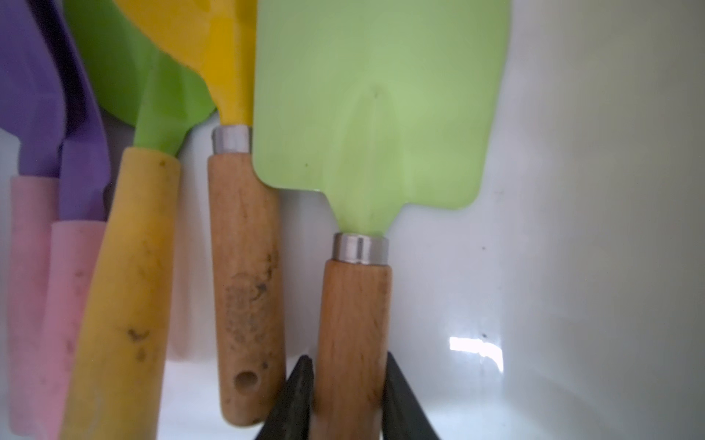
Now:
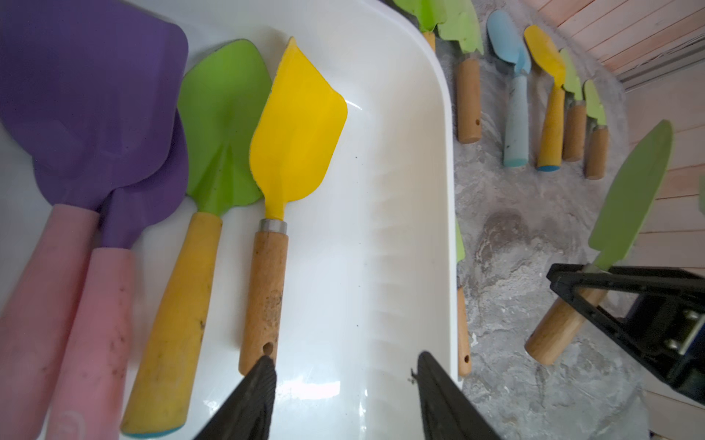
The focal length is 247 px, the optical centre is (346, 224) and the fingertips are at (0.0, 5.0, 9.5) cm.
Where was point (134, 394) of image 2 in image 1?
[62, 428]
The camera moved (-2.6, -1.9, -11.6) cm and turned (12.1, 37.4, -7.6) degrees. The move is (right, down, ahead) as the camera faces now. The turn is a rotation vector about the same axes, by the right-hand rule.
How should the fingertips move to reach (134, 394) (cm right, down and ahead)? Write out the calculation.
Same point in image 1: (62, 428)
Lens distortion: small
With the camera's turn undone = (62, 428) rotated by (-12.1, -37.4, 7.6) degrees = (4362, -1668)
Parallax in x = 4362 − 134 = 4228 px
Pixels from centre = 4362 − 346 = 4016 px
Depth = (focal length × move right − pixels from centre × move ahead) ÷ parallax = (247 × (-2.6) − 4016 × (-11.6)) ÷ 4228 = (-642.2 − (-46585.6)) ÷ 4228 = 45943.4 ÷ 4228 = 10.9 cm
Right of the camera ≈ -9.4 cm
Down from the camera ≈ 7.0 cm
From the fingertips = (right, down, depth) − fingertips = (-9.4, 7.0, 10.9) − (0.0, 5.0, 9.5) = (-9.4, 2.0, 1.4) cm
Between the fingers? no
